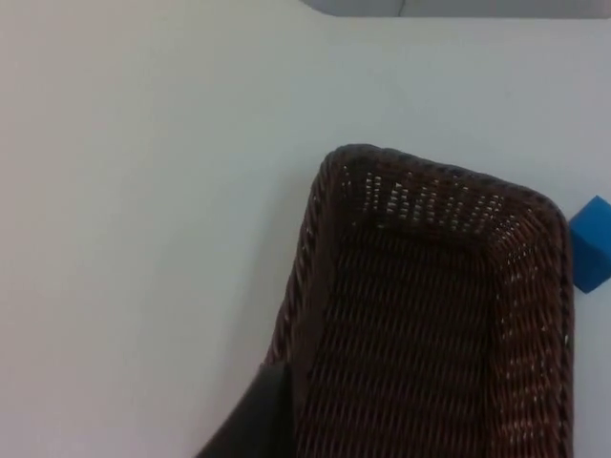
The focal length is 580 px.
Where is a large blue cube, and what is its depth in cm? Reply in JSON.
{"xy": [591, 242], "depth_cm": 46.1}
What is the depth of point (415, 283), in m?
0.47
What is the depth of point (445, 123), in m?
0.56
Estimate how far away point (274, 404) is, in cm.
12.5
